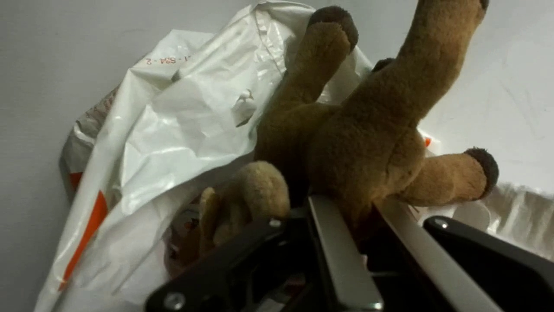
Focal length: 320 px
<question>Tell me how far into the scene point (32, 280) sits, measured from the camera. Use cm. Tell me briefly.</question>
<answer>Point (32, 280) appears at a camera distance of 37.1 cm.</answer>
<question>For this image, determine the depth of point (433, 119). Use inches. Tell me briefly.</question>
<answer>The estimated depth of point (433, 119) from the camera is 9.9 in.</answer>
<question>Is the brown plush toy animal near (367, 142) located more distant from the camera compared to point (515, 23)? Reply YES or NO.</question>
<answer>NO</answer>
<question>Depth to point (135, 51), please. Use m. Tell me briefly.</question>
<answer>The distance between the lens and point (135, 51) is 0.271 m.</answer>
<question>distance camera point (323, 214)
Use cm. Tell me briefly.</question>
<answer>Point (323, 214) appears at a camera distance of 11.6 cm.</answer>
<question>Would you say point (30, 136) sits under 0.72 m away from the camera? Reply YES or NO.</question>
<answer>YES</answer>
